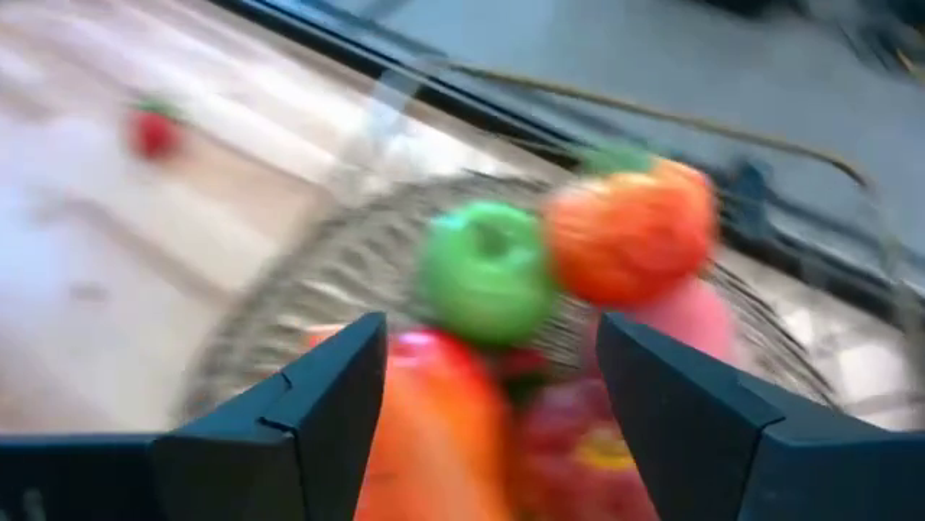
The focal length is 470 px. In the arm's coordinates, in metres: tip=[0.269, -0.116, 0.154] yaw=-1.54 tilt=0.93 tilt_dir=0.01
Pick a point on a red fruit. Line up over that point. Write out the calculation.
Red fruit: pixel (155, 130)
Spot straight below the gripper: (480, 438)
Gap right in the image ≈ -0.233 m
Gap up in the image ≈ 0.223 m
Image right, in the arm's axes = (cos(yaw), sin(yaw)) = (cos(-1.54), sin(-1.54)) = (0.031, -1.000)
Image up, in the arm's axes = (-sin(yaw), cos(yaw)) = (1.000, 0.031)
Move = gap right × image right + gap up × image up = -0.233 × (0.031, -1.000) + 0.223 × (1.000, 0.031) = (0.216, 0.240) m
New position = tip + move = (0.269, -0.116) + (0.216, 0.240) = (0.485, 0.124) m
Length of the move = √(0.216² + 0.240²) = 0.323 m
Lined up before moving (within 0.02 m)? 0.323 ≥ 0.02, so no
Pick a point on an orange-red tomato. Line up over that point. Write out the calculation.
Orange-red tomato: pixel (627, 222)
Spot straight below the gripper: (480, 438)
Gap right in the image ≈ 0.063 m
Gap up in the image ≈ 0.080 m
Image right, in the arm's axes = (cos(yaw), sin(yaw)) = (cos(-1.54), sin(-1.54)) = (0.031, -1.000)
Image up, in the arm's axes = (-sin(yaw), cos(yaw)) = (1.000, 0.031)
Move = gap right × image right + gap up × image up = 0.063 × (0.031, -1.000) + 0.080 × (1.000, 0.031) = (0.082, -0.061) m
New position = tip + move = (0.269, -0.116) + (0.082, -0.061) = (0.351, -0.177) m
Length of the move = √(0.082² + (-0.061)²) = 0.102 m
Lined up before moving (within 0.02 m)? 0.102 ≥ 0.02, so no
